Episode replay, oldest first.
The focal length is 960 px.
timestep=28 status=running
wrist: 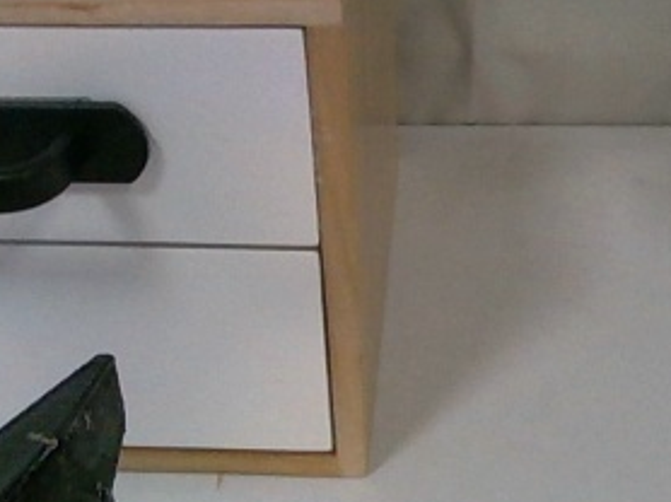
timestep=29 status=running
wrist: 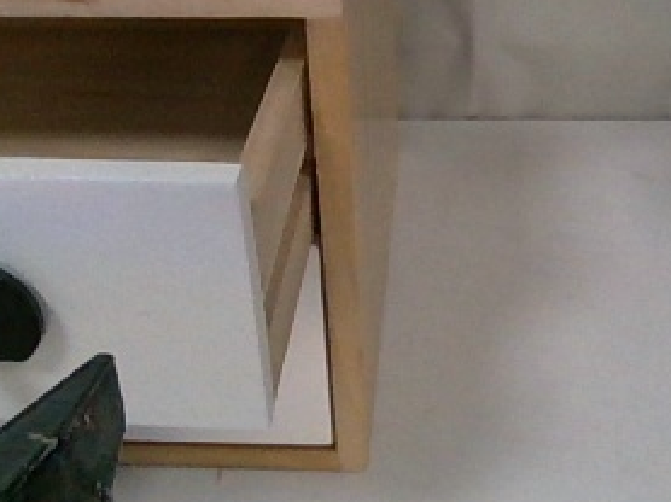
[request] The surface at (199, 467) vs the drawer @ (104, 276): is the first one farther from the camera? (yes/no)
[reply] Yes
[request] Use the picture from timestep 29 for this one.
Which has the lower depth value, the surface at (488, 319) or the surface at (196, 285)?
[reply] The surface at (196, 285)
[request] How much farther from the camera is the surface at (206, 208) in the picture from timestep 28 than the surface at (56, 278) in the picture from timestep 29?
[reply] 8cm
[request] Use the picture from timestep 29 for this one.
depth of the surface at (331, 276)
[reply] 34cm
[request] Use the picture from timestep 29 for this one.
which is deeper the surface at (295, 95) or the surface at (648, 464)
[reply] The surface at (648, 464)
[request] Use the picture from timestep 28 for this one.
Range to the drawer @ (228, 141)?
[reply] 30cm
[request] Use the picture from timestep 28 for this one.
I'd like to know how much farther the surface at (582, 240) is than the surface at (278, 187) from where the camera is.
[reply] 22cm
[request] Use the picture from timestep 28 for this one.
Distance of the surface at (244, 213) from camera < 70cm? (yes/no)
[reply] Yes
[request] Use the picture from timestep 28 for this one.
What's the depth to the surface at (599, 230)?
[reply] 53cm
